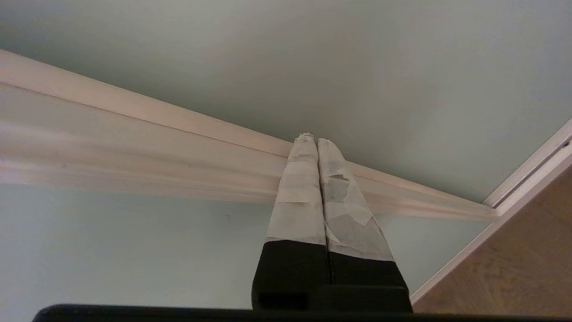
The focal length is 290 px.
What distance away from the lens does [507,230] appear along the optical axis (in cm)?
67.7

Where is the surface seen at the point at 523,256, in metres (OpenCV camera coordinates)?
(0.544, 0.215, 0.650)

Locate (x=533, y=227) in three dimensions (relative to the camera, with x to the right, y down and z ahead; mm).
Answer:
(566, 148, 648)

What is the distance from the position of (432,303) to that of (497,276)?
173mm

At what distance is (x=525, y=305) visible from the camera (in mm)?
631

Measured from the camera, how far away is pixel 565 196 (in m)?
0.624

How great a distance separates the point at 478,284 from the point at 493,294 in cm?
3.4

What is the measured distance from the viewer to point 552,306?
606mm

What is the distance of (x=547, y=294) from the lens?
61.3 centimetres

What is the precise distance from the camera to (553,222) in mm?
629

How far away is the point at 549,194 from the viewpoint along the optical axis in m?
0.638

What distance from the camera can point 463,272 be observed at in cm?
71.9

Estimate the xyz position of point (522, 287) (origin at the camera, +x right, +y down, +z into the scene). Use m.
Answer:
(0.534, 0.283, 0.641)

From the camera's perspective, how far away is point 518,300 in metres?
0.641
